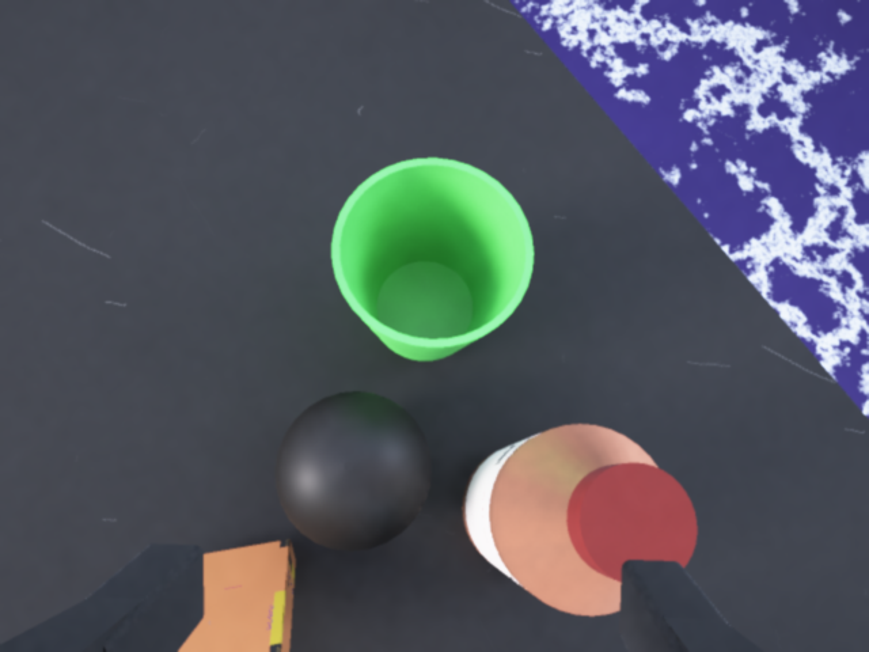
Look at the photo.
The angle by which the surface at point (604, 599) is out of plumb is 29 deg.
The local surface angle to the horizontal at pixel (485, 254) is 82 deg.
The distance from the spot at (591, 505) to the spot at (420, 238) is 179 millimeters.
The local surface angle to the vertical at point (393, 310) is 90 deg.
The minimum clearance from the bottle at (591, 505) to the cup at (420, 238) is 42 millimeters.
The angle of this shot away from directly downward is 15 deg.
